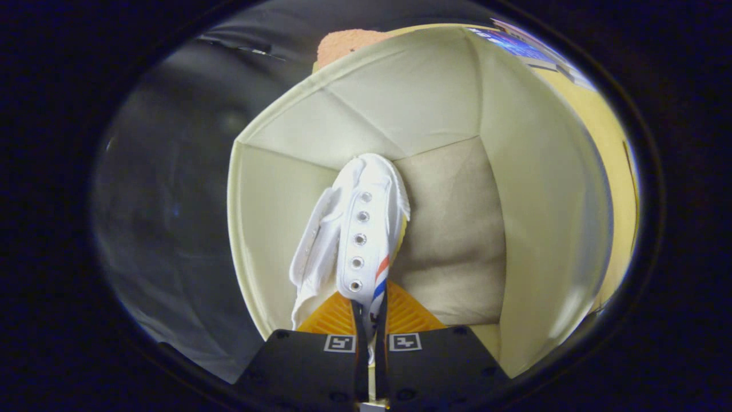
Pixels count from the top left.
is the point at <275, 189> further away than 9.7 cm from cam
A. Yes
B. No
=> A.
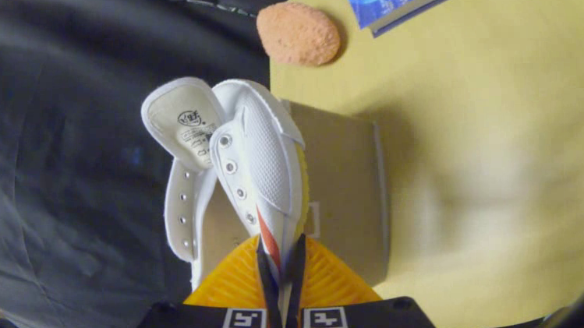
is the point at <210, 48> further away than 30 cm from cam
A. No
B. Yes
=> B.
